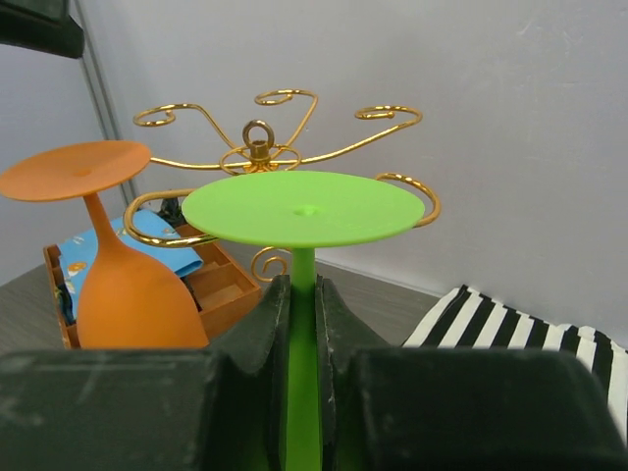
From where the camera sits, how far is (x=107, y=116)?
2.682 feet

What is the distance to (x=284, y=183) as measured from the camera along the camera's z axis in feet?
0.468

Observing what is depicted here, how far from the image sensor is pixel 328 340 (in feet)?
0.280

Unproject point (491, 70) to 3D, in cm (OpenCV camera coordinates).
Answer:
(22.0, -20.5, 46.1)

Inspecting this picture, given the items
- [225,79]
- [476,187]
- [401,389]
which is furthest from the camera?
[225,79]

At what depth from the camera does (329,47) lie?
0.544 meters

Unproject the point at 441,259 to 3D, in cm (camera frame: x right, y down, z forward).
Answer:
(21.2, 3.2, 61.7)

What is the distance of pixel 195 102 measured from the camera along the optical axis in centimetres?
70.8

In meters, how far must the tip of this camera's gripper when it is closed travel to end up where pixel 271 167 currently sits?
0.139

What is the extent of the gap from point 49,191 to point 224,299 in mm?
447

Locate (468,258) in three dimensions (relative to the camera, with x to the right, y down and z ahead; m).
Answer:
(0.247, 0.029, 0.592)

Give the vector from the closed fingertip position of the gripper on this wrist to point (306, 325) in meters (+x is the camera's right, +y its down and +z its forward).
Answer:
(0.002, 0.009, -0.026)

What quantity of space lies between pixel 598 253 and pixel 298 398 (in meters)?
0.537

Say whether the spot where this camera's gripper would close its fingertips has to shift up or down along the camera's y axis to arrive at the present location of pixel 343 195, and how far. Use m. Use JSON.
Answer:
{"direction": "up", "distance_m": 0.033}

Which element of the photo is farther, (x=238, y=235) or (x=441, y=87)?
(x=441, y=87)

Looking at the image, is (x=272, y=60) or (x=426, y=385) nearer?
(x=426, y=385)

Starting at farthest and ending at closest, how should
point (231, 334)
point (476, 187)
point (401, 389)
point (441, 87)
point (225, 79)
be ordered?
1. point (225, 79)
2. point (476, 187)
3. point (441, 87)
4. point (231, 334)
5. point (401, 389)

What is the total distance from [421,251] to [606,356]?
0.276m

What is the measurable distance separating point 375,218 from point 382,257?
0.573 m

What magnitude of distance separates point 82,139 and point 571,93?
2.816ft

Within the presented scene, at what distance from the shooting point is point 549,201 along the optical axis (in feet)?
1.632

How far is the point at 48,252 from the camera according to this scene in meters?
0.680

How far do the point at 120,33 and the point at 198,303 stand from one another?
1.744 ft

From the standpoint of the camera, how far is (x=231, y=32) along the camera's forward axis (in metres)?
0.605

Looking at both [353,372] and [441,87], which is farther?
[441,87]

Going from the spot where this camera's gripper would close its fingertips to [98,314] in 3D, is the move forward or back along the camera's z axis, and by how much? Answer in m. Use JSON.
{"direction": "forward", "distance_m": 0.085}

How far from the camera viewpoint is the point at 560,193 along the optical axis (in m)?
0.486
